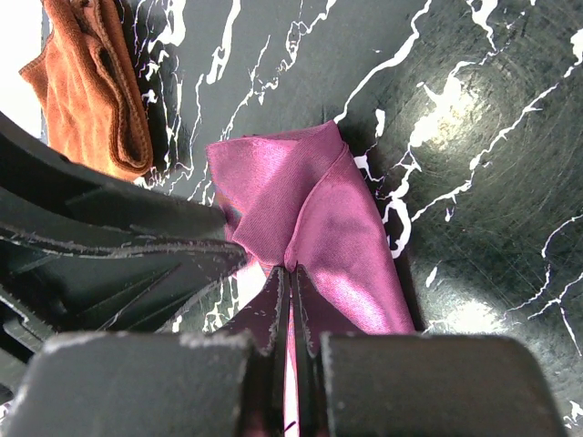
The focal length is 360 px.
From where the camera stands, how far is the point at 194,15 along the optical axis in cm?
21.6

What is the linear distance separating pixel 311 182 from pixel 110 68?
0.209 meters

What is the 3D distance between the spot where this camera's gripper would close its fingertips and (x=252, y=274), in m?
0.090

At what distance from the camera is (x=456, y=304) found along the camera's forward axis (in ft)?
0.480

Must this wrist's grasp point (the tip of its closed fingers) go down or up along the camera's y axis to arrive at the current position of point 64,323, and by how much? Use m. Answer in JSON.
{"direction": "down", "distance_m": 0.019}

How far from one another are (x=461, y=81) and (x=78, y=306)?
167mm

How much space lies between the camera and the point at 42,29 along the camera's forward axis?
15.28 inches

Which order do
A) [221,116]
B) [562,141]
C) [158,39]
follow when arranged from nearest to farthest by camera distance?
[562,141] < [221,116] < [158,39]

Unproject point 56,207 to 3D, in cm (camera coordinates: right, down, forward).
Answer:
(-10.3, -0.7, 15.3)

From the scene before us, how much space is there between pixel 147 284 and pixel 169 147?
148 mm

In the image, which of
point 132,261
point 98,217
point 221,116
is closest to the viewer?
point 132,261

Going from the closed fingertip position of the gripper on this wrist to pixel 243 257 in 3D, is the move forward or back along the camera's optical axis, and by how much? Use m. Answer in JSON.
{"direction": "forward", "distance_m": 0.021}

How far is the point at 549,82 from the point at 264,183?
4.55 inches

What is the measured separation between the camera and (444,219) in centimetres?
14.2

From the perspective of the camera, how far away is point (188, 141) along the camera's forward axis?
0.249 meters

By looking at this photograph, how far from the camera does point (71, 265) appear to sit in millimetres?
125

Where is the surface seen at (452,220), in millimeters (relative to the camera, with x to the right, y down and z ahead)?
(62, -1, 140)

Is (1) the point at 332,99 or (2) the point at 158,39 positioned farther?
(2) the point at 158,39

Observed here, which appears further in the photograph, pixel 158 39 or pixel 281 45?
pixel 158 39

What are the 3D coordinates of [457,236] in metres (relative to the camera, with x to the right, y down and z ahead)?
(0.064, 0.005, 0.140)

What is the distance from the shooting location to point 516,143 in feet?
0.395

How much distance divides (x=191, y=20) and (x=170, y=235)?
136 millimetres

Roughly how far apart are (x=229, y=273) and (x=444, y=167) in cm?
10.6

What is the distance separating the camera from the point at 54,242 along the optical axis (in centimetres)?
11.1

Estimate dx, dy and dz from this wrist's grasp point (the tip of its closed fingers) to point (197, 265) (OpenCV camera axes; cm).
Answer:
(-4.1, 0.0, 0.7)

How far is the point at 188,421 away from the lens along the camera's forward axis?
33 millimetres

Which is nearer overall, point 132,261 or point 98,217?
point 132,261
